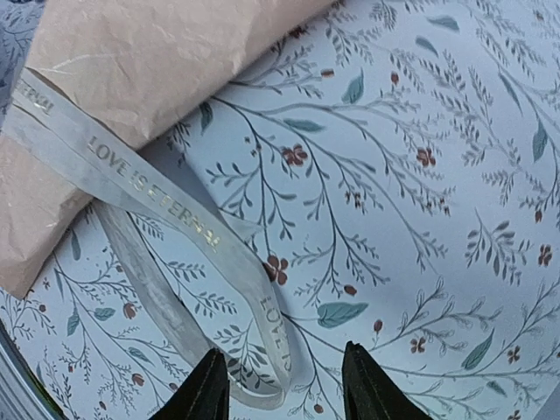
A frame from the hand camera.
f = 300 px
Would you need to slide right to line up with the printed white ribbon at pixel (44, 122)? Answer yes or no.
no

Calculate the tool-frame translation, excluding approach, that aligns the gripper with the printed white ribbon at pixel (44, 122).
left: 18.4 centimeters, up: 7.4 centimeters

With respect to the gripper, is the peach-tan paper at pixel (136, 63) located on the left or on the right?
left

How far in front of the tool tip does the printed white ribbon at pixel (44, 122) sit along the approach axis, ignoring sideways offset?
12.4 centimeters

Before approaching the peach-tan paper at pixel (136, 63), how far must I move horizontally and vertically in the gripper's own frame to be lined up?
left: 10.1 centimeters, up: 10.4 centimeters

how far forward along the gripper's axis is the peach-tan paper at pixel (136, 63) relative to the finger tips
13.9 centimeters

